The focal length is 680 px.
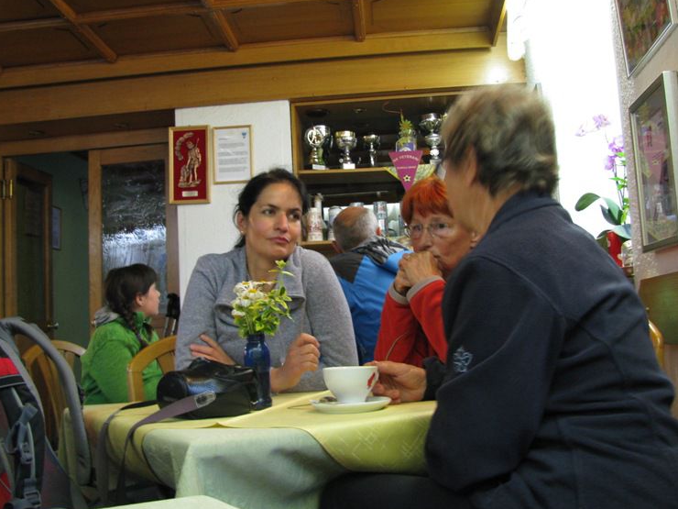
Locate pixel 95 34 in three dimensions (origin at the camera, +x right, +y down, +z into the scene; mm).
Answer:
(-1459, -1318, 4029)

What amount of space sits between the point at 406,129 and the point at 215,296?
9.40 feet

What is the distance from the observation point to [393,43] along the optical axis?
4300mm

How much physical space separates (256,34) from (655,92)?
2.75m

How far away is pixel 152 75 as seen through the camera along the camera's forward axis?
14.6 ft

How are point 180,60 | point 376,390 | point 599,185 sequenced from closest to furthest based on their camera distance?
point 376,390 → point 599,185 → point 180,60

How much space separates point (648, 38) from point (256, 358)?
165 centimetres

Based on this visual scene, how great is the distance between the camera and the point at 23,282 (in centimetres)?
502

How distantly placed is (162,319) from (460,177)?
391 centimetres

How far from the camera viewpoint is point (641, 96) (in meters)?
2.20

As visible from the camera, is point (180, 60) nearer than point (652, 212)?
No

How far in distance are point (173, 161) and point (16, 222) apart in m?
1.42

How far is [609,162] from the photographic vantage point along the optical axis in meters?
2.87

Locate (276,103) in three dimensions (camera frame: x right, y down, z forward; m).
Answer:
(-0.41, -0.99, 4.43)

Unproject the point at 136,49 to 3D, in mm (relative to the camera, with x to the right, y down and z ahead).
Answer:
(-1302, -1317, 4336)

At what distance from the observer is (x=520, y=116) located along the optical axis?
1008 mm

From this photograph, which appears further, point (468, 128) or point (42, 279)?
point (42, 279)

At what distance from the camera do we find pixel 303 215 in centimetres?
227

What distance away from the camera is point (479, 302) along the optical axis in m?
0.87

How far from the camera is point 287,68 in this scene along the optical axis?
14.4ft

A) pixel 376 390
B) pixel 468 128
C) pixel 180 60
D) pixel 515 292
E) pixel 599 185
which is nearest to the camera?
pixel 515 292

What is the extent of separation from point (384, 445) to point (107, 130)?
4321 mm

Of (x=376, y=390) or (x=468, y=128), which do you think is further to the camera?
(x=376, y=390)
